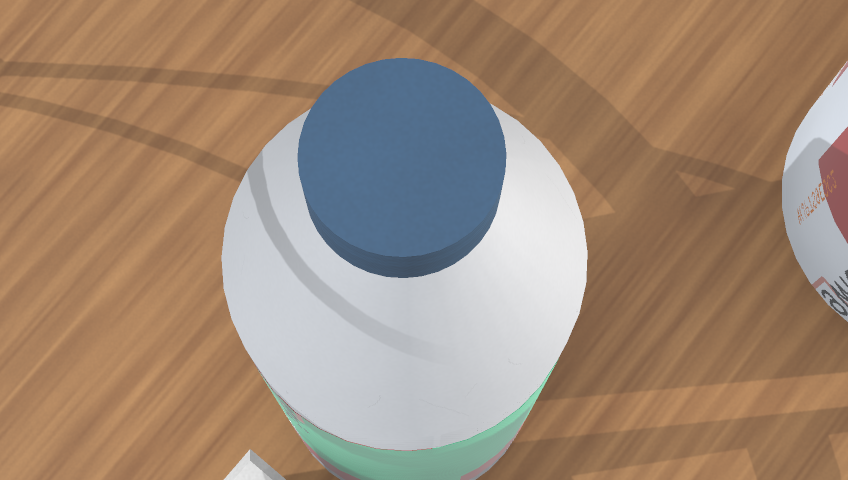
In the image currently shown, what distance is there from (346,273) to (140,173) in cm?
19.4

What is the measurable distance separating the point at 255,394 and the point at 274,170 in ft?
0.49

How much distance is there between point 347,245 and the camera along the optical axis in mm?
208

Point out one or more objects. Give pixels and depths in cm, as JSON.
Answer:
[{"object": "bottle", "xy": [405, 289], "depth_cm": 22.7}]

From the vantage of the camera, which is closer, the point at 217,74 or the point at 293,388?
the point at 293,388

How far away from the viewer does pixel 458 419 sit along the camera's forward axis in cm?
25.5

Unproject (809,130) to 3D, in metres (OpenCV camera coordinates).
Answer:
(0.101, -0.029, 0.380)

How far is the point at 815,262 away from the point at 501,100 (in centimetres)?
9.8

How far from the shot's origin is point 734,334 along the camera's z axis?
0.40 m

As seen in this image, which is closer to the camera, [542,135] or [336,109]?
[336,109]

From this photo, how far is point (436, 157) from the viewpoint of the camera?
0.685 feet

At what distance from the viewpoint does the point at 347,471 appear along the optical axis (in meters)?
0.34

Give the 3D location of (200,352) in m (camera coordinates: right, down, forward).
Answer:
(-0.061, 0.031, 0.396)

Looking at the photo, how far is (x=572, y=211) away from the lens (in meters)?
0.26

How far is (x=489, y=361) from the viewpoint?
24.7 centimetres

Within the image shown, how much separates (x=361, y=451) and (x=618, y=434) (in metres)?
0.12

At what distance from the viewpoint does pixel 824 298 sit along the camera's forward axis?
394mm

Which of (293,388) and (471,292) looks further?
(293,388)
